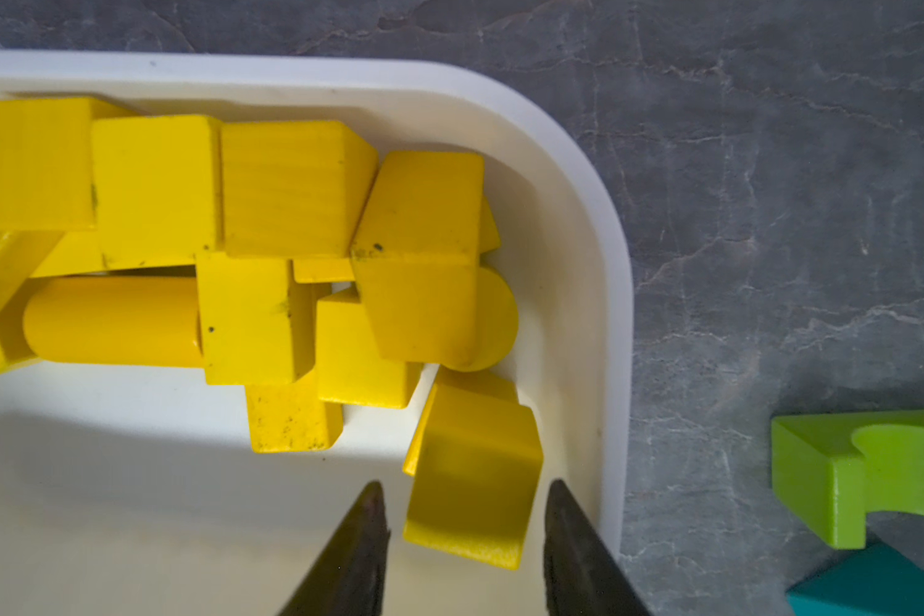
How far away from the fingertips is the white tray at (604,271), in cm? 6.0 cm
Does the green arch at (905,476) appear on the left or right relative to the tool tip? right
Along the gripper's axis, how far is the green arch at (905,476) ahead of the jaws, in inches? 1.4 in
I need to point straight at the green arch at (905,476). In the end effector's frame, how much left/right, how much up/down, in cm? 14.9 cm right / 3.2 cm down
